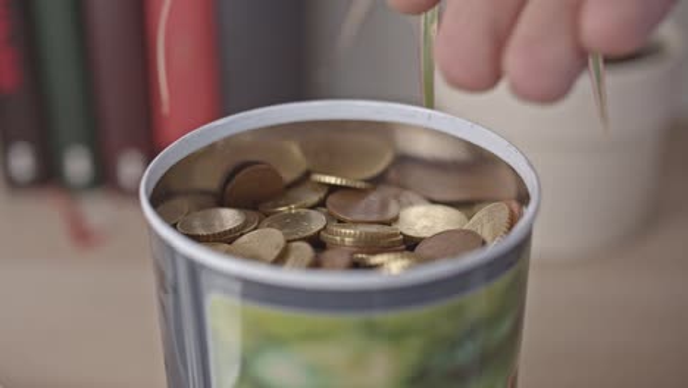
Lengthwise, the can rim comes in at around 4.1 in.
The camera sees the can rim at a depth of 16.8 in.
